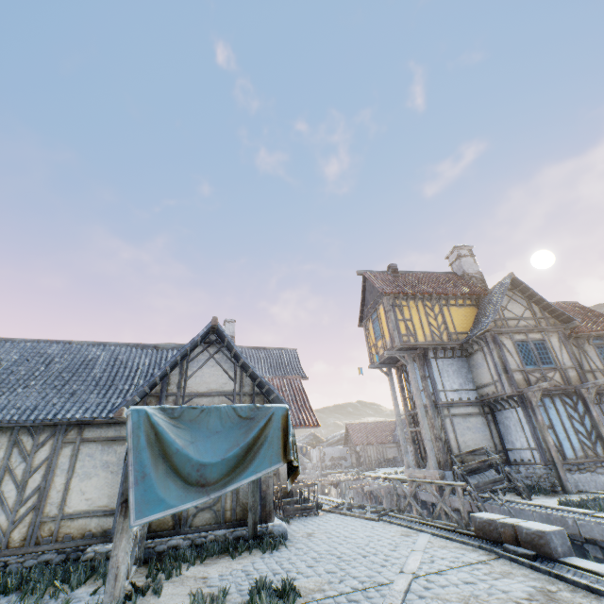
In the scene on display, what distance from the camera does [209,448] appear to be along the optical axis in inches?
230

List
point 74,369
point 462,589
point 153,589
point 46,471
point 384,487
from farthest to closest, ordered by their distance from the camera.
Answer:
point 384,487
point 74,369
point 46,471
point 153,589
point 462,589

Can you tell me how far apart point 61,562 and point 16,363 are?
607cm

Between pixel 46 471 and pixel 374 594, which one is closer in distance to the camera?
pixel 374 594

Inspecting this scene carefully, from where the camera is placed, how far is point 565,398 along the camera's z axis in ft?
46.3

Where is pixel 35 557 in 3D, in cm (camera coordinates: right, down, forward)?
(-632, 606, 716)

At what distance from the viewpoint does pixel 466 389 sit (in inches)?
634

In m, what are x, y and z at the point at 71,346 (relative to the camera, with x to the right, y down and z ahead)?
(-8.46, 1.64, 11.07)

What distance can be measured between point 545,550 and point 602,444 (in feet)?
37.6

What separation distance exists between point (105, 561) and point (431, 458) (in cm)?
1320

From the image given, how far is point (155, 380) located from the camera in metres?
9.10

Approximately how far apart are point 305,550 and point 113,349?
938 centimetres

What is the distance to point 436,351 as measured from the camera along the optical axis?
1670cm

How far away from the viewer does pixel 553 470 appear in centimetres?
1264

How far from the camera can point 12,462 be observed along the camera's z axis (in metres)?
7.86

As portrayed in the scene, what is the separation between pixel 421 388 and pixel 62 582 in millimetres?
15993

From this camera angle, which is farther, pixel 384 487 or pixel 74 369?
pixel 384 487

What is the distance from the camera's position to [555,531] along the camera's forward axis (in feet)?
17.9

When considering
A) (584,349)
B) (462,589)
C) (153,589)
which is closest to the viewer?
(462,589)

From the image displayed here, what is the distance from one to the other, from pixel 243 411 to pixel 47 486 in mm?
6005

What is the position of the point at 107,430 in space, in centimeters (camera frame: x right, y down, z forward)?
(-568, 375, 880)

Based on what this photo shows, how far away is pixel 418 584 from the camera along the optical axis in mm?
5078

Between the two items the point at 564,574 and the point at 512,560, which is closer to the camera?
the point at 564,574
